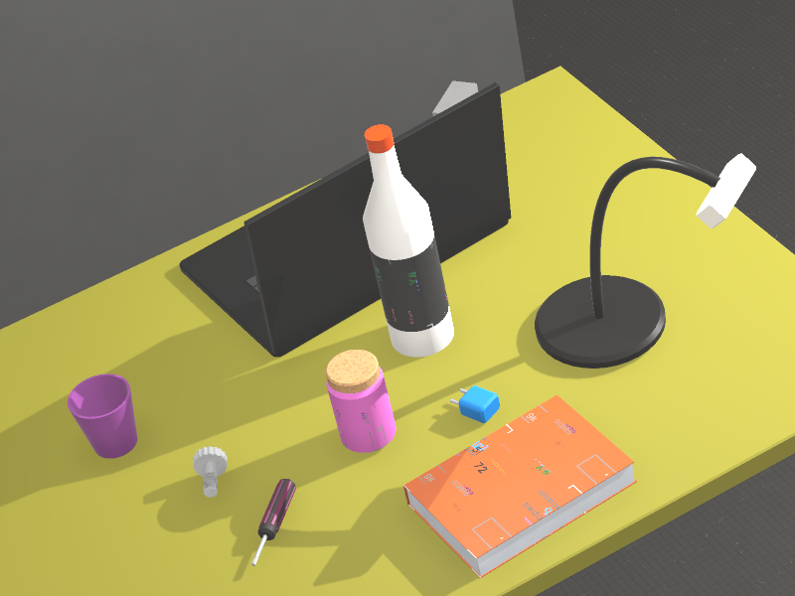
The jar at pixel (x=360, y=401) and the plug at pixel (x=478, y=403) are 0.5 ft apart.
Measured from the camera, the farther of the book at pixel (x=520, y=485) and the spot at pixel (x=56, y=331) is the spot at pixel (x=56, y=331).
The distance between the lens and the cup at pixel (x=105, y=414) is 7.8 ft.
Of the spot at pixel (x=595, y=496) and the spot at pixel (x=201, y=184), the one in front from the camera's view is the spot at pixel (x=595, y=496).
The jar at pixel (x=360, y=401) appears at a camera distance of 7.5 ft.
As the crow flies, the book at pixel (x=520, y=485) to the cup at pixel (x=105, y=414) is 1.6 ft.
